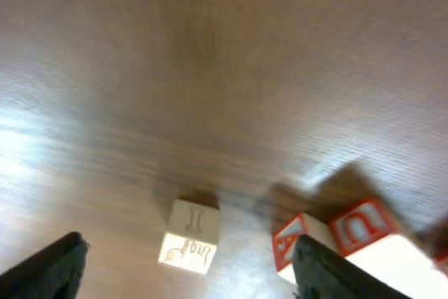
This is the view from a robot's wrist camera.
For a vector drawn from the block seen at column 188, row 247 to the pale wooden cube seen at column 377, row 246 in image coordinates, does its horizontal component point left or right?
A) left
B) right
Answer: B) right
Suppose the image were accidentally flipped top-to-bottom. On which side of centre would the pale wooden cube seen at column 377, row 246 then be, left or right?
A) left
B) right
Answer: B) right
